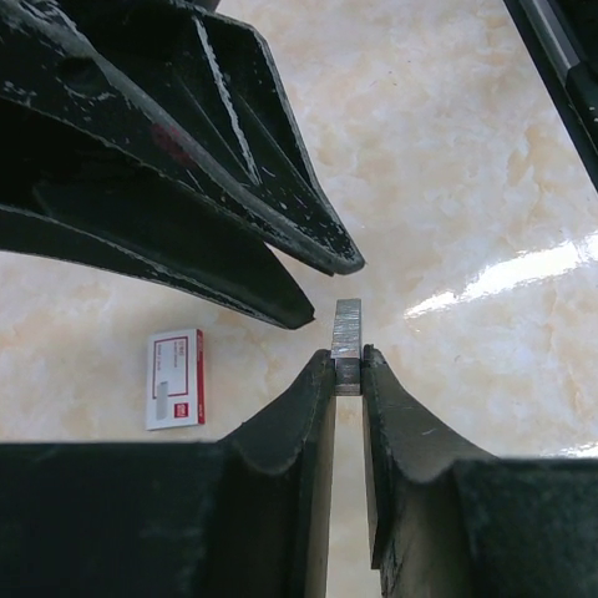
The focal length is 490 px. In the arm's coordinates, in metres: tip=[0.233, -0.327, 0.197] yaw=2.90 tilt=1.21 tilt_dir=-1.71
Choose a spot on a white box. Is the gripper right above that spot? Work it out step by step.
White box: at (177, 398)
Where the gripper would land: (348, 362)
Gap right in the picture ≈ -0.167 m
Gap up in the picture ≈ 0.013 m (as if seen from straight overhead; perspective puts the point's pixel below the landing spot)
Picture right, in the arm's axes = (cos(yaw), sin(yaw)) = (cos(2.90), sin(2.90)) = (-0.971, 0.239)
Picture up, in the arm's axes = (-sin(yaw), cos(yaw)) = (-0.239, -0.971)
Move = gap right × picture right + gap up × picture up = -0.167 × (-0.971, 0.239) + 0.013 × (-0.239, -0.971) = (0.159, -0.053) m
Target = tip + move = (0.233, -0.327) + (0.159, -0.053) = (0.392, -0.380) m
Distance to move = √(0.159² + (-0.053)²) = 0.168 m
Lined up (within 0.02 m)? 0.168 ≥ 0.02, so no
